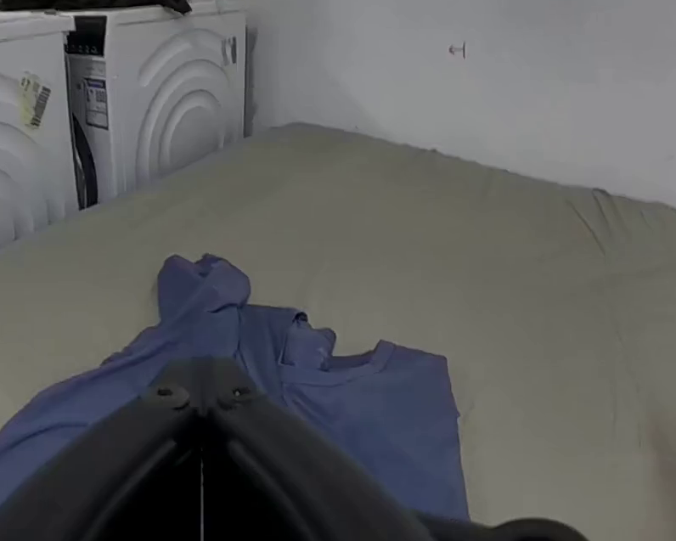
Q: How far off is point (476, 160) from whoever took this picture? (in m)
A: 1.305m from the camera.
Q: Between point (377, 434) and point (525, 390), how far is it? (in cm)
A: Straight line: 19.7cm.
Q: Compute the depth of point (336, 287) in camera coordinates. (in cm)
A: Roughly 66.8cm from the viewpoint.
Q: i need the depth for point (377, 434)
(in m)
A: About 0.449m.
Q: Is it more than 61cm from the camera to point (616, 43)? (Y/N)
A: Y.
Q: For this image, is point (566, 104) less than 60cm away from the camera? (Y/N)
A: N.
